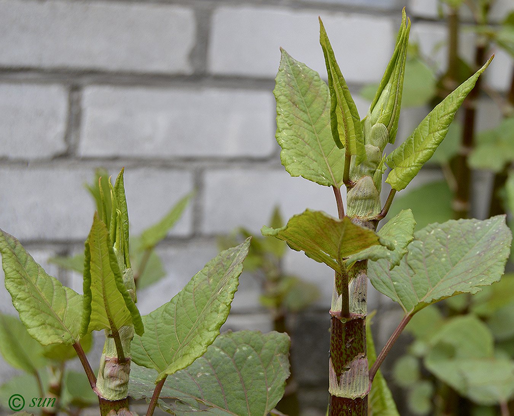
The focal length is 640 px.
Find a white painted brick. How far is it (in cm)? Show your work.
Pixel: (177, 122)
Endpoints: (83, 122), (273, 123)
Apparent span = √((273 − 83)² + (123 − 122)²) = 190 px
Physical span ≈ 23.7 cm
Depth = focal length × physical span ÷ apparent span = 640 × 23.7 ÷ 190 = 79.8 cm
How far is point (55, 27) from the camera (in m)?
0.749
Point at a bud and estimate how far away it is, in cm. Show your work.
Pixel: (390, 88)
Endpoints: (382, 150), (404, 9)
Apparent span = √((404 − 382)² + (150 − 9)²) = 143 px
Physical span ≈ 7.3 cm
Depth = focal length × physical span ÷ apparent span = 640 × 7.3 ÷ 143 = 32.7 cm
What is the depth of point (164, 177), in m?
0.807
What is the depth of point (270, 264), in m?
0.816
